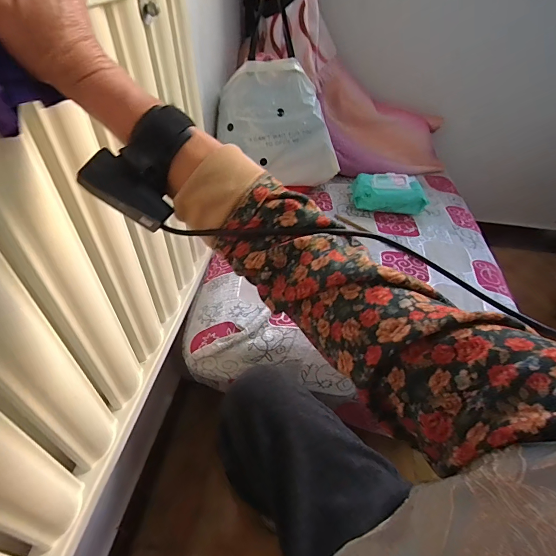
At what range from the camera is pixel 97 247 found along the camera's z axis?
0.426 meters

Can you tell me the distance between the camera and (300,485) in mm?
437

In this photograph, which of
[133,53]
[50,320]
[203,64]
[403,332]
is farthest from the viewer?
[203,64]

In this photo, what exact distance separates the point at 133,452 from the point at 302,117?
84.2cm

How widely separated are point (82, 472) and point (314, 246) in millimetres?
434

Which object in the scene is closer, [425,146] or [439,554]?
[439,554]

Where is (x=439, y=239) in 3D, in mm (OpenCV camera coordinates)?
(385, -91, 855)

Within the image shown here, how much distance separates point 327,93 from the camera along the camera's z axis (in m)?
1.050

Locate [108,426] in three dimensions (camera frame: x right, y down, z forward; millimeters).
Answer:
(-230, 201, 485)

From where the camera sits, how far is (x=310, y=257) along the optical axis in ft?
0.861

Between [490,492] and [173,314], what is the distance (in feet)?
1.905

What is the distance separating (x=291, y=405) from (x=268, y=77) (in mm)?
728

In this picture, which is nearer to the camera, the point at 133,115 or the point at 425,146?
the point at 133,115

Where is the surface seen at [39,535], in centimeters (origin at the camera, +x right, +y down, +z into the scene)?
(-26.0, 28.1, 39.1)

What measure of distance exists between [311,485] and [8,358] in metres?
0.353

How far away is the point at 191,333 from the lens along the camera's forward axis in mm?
676

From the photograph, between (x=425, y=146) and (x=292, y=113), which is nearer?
(x=292, y=113)

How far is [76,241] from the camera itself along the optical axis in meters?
0.388

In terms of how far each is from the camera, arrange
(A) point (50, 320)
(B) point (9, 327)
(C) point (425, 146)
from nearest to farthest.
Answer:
(B) point (9, 327)
(A) point (50, 320)
(C) point (425, 146)

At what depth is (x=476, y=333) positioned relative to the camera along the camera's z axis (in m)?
0.201

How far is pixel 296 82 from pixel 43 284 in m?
0.726

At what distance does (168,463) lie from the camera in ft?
2.758

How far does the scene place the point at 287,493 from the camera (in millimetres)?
435
